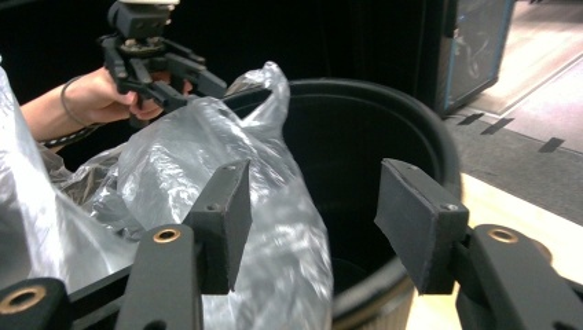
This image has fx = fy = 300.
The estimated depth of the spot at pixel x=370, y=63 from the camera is 165.9 centimetres.
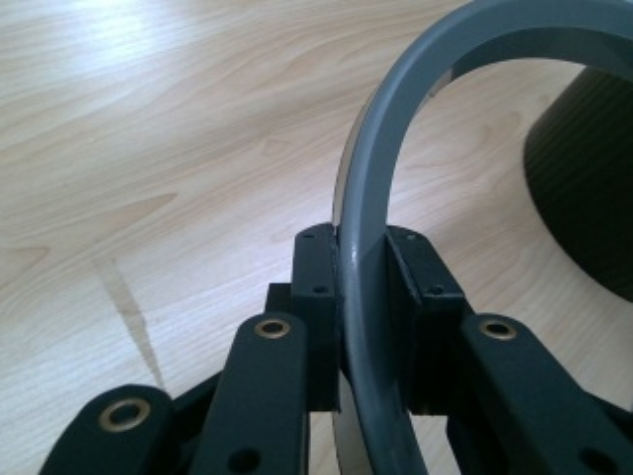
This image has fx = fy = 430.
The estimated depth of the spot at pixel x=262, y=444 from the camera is 5.0 centimetres.
